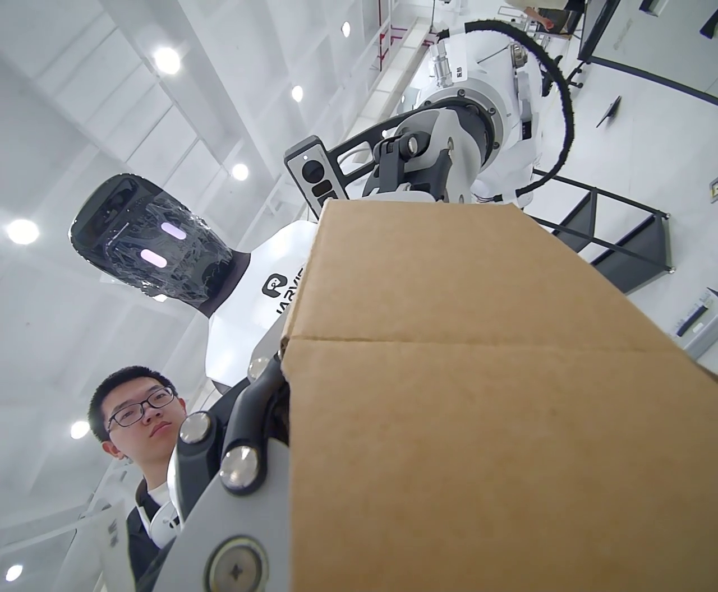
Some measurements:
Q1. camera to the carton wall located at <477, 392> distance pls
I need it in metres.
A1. Approx. 0.055 m

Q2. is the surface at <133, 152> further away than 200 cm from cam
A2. Yes

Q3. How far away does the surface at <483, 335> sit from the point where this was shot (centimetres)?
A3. Approx. 6.4 cm

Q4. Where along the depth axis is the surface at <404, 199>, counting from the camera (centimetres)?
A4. Approx. 13.4 cm

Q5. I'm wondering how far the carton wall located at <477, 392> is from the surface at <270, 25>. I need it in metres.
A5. Approx. 5.630 m

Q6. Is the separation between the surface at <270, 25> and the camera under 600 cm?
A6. Yes

